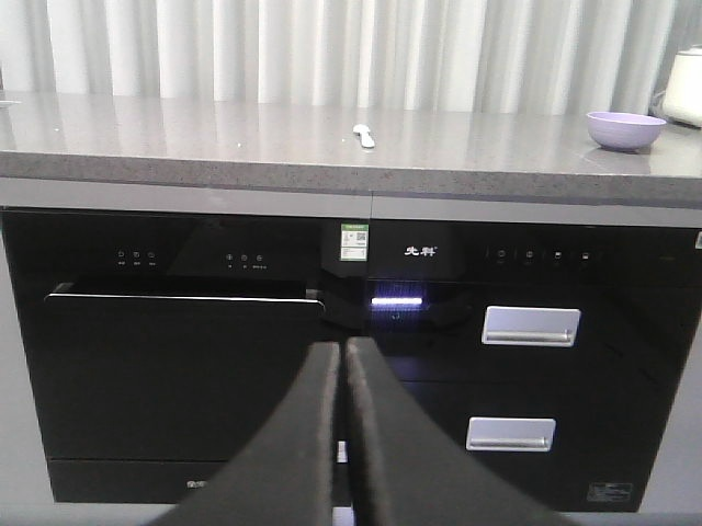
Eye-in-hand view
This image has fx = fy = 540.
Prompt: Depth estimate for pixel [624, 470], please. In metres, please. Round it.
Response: 1.07 metres

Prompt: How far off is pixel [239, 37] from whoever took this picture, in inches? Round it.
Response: 55 inches

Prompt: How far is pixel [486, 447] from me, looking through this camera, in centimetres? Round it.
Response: 104 centimetres

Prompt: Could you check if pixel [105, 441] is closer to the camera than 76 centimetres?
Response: No

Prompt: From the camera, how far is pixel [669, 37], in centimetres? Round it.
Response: 135 centimetres

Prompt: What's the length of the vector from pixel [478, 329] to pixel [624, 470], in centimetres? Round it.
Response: 45 centimetres

